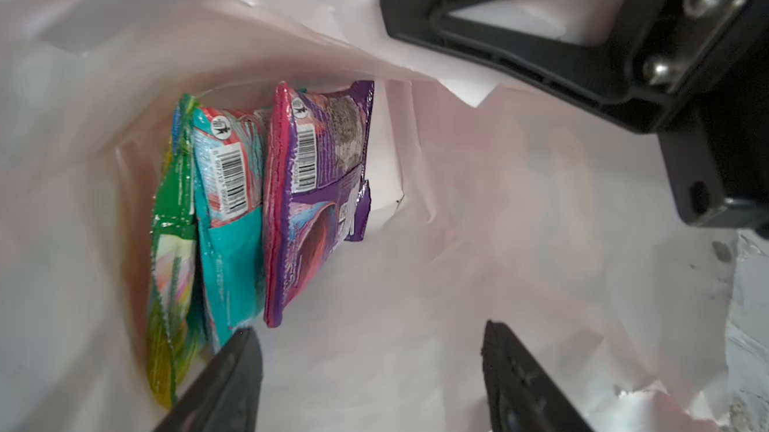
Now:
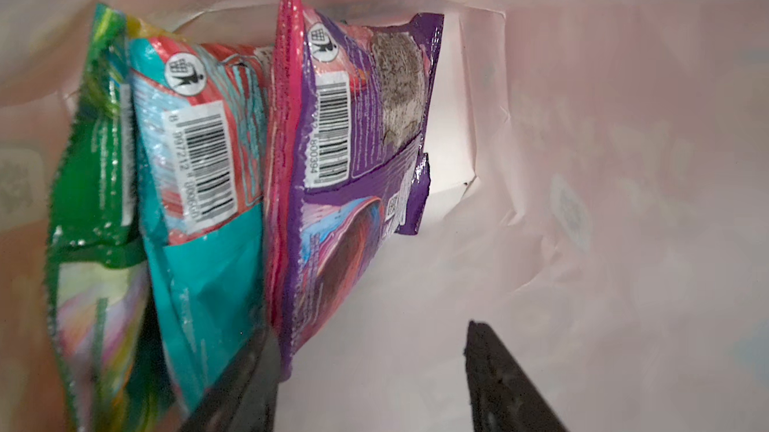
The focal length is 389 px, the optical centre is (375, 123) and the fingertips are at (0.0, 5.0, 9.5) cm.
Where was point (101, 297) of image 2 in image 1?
[177, 256]
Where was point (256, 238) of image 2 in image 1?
[259, 226]
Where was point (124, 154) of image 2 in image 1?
[190, 173]
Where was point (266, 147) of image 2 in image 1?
[264, 170]
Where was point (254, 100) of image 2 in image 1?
[256, 141]
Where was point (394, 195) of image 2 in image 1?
[345, 204]
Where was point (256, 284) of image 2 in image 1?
[260, 255]
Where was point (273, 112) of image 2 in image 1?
[271, 148]
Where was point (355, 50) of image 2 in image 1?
[317, 110]
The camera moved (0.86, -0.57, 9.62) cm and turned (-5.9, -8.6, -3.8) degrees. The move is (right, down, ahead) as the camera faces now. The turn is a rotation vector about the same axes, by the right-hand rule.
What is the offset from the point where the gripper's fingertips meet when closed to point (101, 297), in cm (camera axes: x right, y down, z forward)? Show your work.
Same point in image 1: (177, 256)
Lens distortion: small
Without the rotation = (177, 256) rotated by (5.9, 8.6, 3.8) degrees = (244, 196)
Shift in x = 244 − 101 = 143 px
Pixels from centre = 244 − 375 = -131 px
Depth = (focal length × move right − pixels from centre × move ahead) / shift = (389 × 0.86 − (-131) × 9.62) / 143 = (334.54 − (-1260.22)) / 143 = 1594.76 / 143 = 11.2 cm
Right of the camera ≈ -7.9 cm
Down from the camera ≈ 4.7 cm
Offset = (right, down, depth) − fingertips = (-7.9, 4.7, 11.2) − (0.0, 5.0, 9.5) = (-7.9, -0.3, 1.7) cm
If I closed now, would that point be between the fingertips? no
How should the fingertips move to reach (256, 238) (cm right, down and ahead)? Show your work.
Same point in image 1: (259, 226)
Lens distortion: small
Without the rotation = (259, 226) rotated by (5.9, 8.6, 3.8) degrees = (317, 176)
Shift in y = 176 − 238 = -62 px
Pixels from centre = 176 − 123 = 53 px
Depth = (focal length × move down − pixels from centre × move ahead) / shift = (389 × (-0.57) − 53 × 9.62) / (-62) = (-221.73 − 509.86) / (-62) = -731.59 / (-62) = 11.8 cm
Right of the camera ≈ -3.6 cm
Down from the camera ≈ 3.2 cm
Offset = (right, down, depth) − fingertips = (-3.6, 3.2, 11.8) − (0.0, 5.0, 9.5) = (-3.6, -1.8, 2.3) cm
If I closed now, would that point be between the fingertips? no
